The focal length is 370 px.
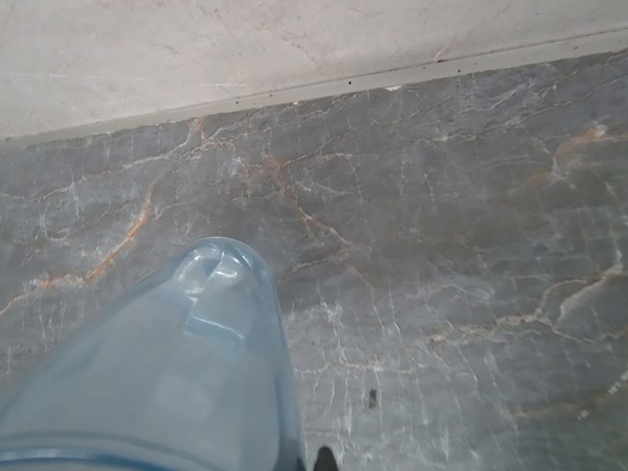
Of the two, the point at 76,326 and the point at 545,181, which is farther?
the point at 76,326

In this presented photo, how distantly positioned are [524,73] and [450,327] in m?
0.139

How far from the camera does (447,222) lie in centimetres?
20.0

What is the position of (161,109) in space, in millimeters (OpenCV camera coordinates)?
(-119, -91, 285)

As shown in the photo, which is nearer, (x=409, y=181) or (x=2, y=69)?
(x=409, y=181)

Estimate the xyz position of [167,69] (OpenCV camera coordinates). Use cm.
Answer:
(-10.6, -11.1, 26.5)

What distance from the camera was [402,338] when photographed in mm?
191

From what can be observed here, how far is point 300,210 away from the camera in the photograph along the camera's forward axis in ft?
0.749

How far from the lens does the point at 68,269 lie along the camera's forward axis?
0.895ft

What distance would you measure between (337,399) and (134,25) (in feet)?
0.796

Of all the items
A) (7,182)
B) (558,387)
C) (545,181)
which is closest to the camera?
(558,387)

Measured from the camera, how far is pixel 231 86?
268mm

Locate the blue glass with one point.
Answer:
[144,379]

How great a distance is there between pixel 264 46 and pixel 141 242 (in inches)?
5.95

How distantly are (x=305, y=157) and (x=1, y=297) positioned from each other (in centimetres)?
27.0

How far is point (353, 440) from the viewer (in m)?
0.185

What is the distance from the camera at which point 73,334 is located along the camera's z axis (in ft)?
0.844

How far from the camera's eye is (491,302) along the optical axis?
7.23 inches
